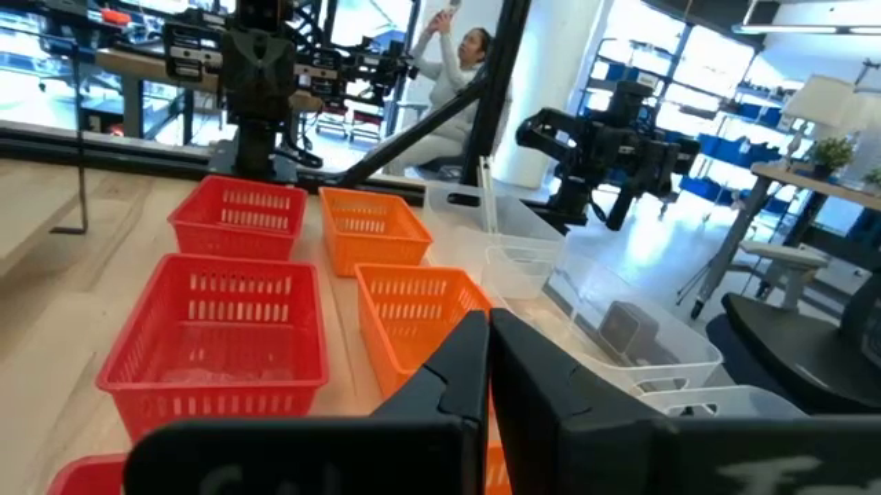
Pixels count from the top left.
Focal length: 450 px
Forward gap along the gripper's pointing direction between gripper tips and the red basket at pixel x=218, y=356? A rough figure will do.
Around 19 centimeters to go.
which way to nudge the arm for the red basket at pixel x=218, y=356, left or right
I'm going with left.
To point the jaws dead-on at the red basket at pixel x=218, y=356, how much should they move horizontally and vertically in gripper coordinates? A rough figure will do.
Move 18 centimeters left and 13 centimeters down.
